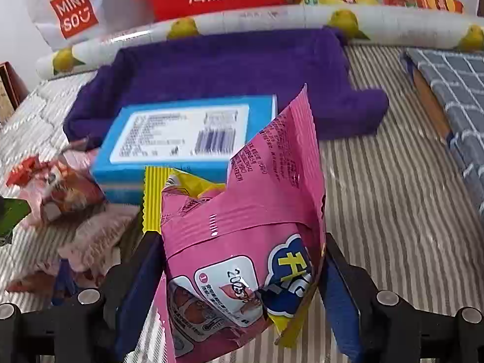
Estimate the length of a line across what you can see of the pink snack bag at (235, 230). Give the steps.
Real size ≈ 5.6 cm
Edges: (161, 232), (324, 229)
Size in the image = √((324 − 161)² + (232 − 229)²) = 163 px
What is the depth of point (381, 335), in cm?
6.0
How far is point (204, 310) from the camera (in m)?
0.093
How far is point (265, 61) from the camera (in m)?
0.419
